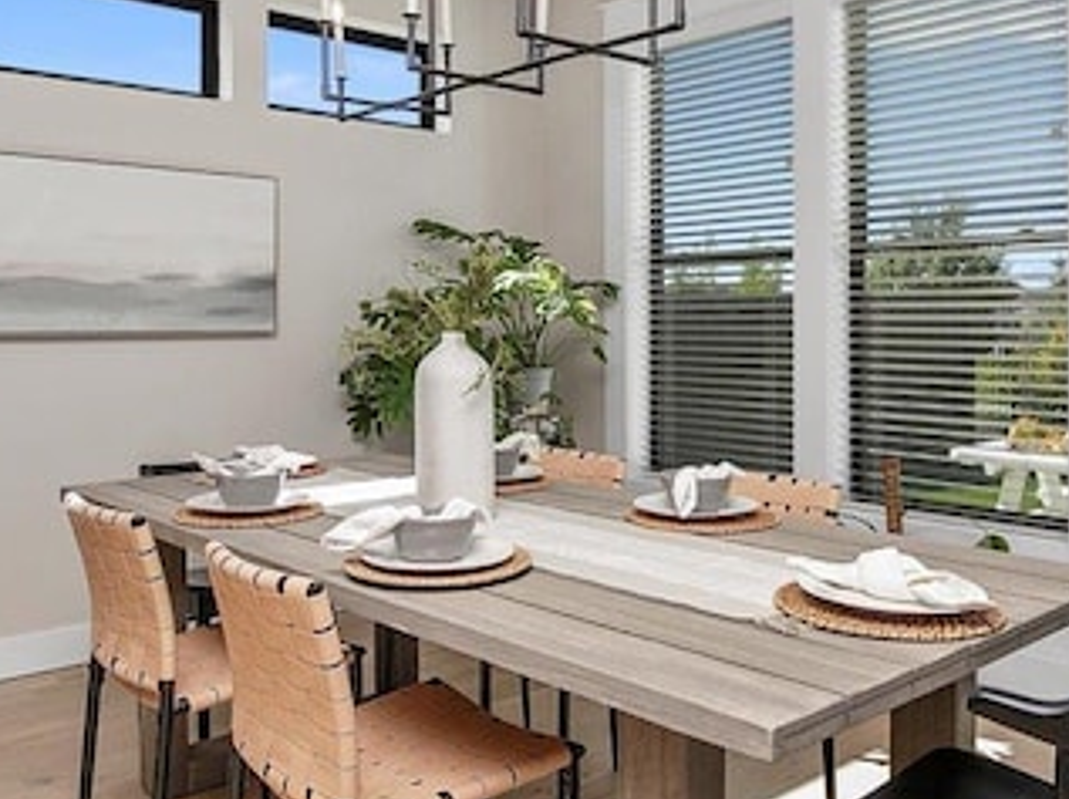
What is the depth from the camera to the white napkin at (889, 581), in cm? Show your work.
Opposite edges: (791, 566), (980, 586)
True size across the line of sight ~ 29.6 cm
Apparent size = sqrt((980 - 791)**2 + (586 - 566)**2) = 190 px
Focal length ~ 1120 px
Distance from the camera = focal length * true size / apparent size = 1120 * 29.6 / 190 = 174.5 cm
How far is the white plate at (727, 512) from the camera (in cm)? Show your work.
Opposite edges: (630, 505), (761, 511)
True size across the line of sight ~ 29.4 cm
Apparent size = sqrt((761 - 630)**2 + (511 - 505)**2) = 131 px
Distance from the camera = focal length * true size / apparent size = 1120 * 29.4 / 131 = 251.4 cm
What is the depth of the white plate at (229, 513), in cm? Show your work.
Opposite edges: (182, 506), (314, 508)
True size across the line of sight ~ 30.8 cm
Apparent size = sqrt((314 - 182)**2 + (508 - 506)**2) = 132 px
Distance from the camera = focal length * true size / apparent size = 1120 * 30.8 / 132 = 261.3 cm
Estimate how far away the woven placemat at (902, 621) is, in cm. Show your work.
Opposite edges: (774, 605), (998, 630)
True size across the line of sight ~ 33.7 cm
Apparent size = sqrt((998 - 774)**2 + (630 - 605)**2) = 225 px
Distance from the camera = focal length * true size / apparent size = 1120 * 33.7 / 225 = 167.8 cm
